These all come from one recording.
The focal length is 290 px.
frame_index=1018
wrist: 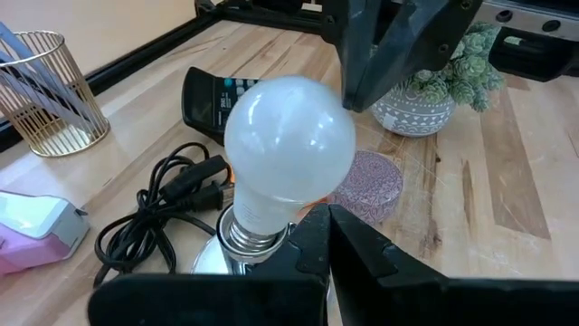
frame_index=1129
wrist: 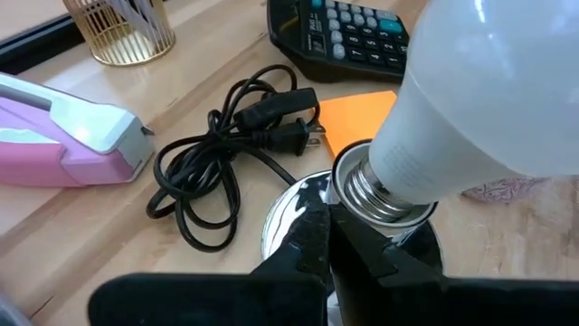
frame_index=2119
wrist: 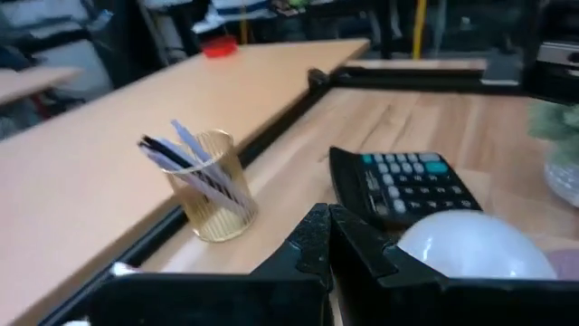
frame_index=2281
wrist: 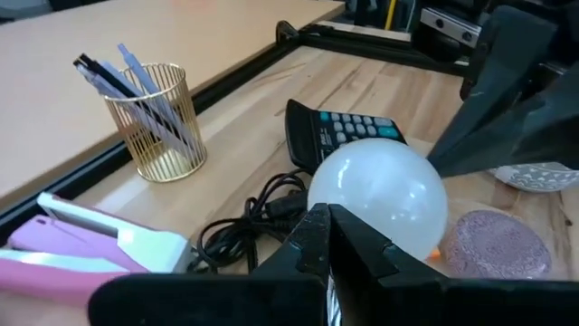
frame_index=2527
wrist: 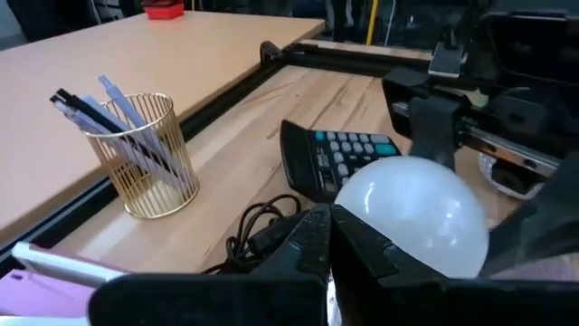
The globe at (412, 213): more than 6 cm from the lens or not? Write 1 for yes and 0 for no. 1
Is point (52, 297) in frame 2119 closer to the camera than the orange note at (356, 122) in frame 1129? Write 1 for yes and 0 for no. 0
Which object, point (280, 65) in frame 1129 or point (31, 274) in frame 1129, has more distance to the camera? point (280, 65) in frame 1129
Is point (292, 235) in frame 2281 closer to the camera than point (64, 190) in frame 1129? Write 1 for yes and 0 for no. 1
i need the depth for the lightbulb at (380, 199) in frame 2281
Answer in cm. 12.0
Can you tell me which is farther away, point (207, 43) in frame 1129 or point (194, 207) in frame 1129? point (207, 43) in frame 1129
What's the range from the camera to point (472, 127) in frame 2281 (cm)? 12.3
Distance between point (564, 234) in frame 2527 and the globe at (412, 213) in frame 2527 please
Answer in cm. 6.0
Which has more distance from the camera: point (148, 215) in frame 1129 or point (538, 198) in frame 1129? point (538, 198) in frame 1129
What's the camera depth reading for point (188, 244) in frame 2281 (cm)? 21.7
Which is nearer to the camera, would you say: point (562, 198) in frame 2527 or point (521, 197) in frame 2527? point (562, 198) in frame 2527
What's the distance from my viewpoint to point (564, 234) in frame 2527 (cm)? 11.4
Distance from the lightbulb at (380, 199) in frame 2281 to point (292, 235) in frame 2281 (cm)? 5.7
